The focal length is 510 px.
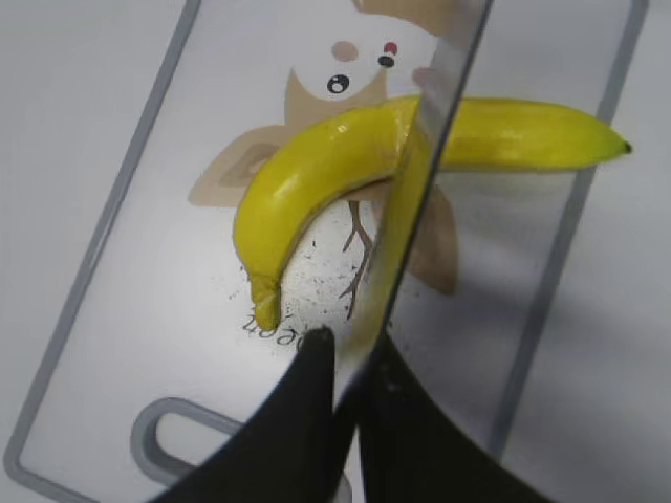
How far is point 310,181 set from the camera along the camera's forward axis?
0.225 meters

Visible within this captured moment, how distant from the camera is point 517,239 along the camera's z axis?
0.819 feet

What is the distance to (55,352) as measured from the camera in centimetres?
25.9

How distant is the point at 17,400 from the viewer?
0.264m

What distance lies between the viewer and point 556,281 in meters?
0.251

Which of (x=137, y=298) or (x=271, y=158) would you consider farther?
(x=137, y=298)

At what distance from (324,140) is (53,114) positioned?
0.150m

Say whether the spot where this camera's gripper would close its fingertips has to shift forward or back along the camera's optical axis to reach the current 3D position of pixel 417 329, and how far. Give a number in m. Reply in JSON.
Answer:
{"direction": "forward", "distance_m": 0.129}

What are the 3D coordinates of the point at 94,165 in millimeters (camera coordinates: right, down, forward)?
(-126, -37, 267)

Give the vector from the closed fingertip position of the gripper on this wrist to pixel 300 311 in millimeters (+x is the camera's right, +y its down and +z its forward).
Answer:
(-21, 5, 132)

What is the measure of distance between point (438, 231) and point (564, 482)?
5.27 inches

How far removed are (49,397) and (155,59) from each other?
0.178 metres

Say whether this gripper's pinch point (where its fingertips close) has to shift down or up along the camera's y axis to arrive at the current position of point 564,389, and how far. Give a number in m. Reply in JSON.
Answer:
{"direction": "down", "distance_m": 0.041}

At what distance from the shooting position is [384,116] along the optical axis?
0.225 metres

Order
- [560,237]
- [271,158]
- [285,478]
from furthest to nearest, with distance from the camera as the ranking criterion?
[560,237], [271,158], [285,478]

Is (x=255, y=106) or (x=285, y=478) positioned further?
(x=255, y=106)

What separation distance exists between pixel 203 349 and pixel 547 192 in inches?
7.27

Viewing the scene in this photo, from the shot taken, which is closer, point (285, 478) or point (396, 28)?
point (285, 478)

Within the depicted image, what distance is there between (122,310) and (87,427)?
0.194 ft

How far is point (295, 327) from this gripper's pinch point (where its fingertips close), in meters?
0.135

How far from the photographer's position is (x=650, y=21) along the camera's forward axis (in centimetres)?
25.5

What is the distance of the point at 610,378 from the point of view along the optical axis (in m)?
0.249

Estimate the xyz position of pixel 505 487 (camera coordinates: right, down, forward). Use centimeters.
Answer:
(2.1, 3.1, 6.4)

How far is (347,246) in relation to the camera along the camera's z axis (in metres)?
0.252

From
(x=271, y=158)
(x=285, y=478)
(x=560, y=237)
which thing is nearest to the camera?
(x=285, y=478)

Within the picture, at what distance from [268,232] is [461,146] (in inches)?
3.66

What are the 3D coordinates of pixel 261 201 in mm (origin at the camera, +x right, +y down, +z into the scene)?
(-34, -15, 227)
